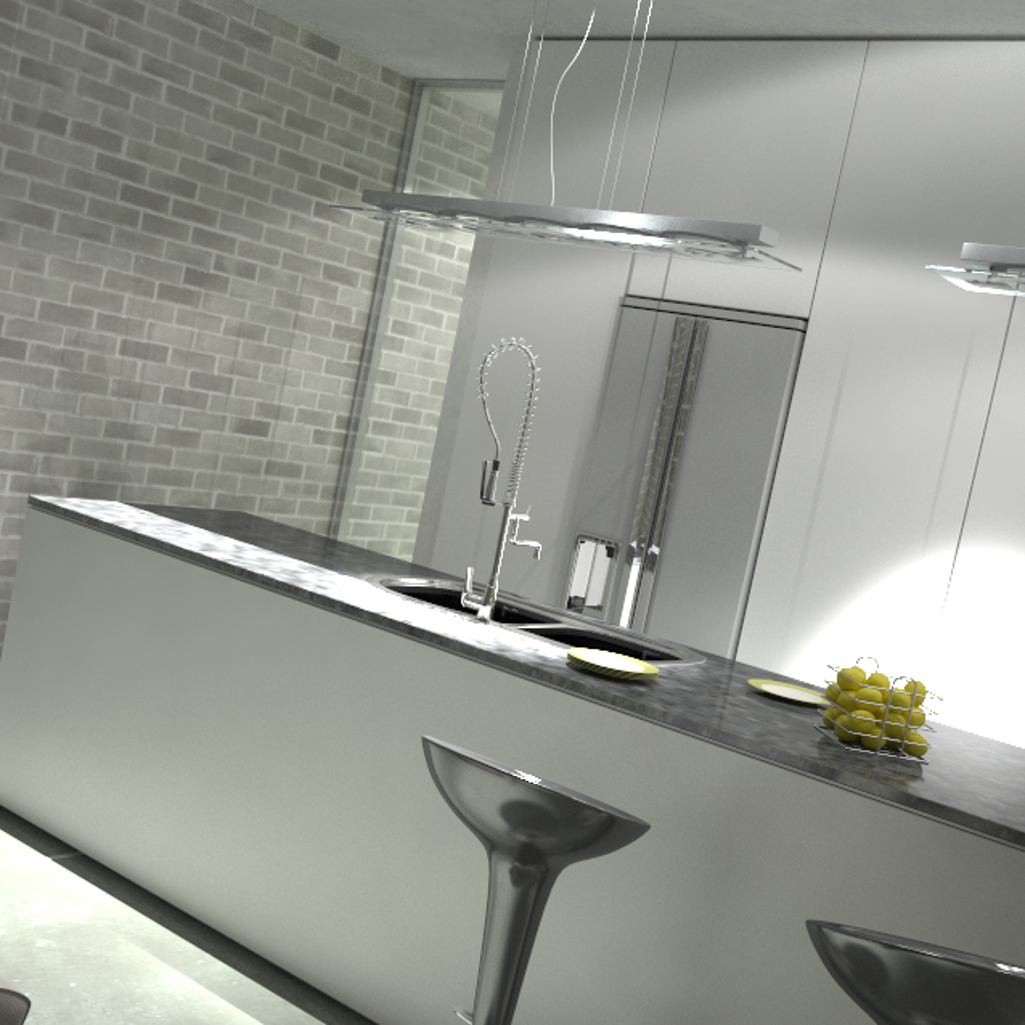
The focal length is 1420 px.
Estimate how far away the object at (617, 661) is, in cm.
331.9
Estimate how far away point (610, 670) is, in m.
3.311
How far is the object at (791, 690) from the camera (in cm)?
347.4
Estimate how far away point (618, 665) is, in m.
3.310
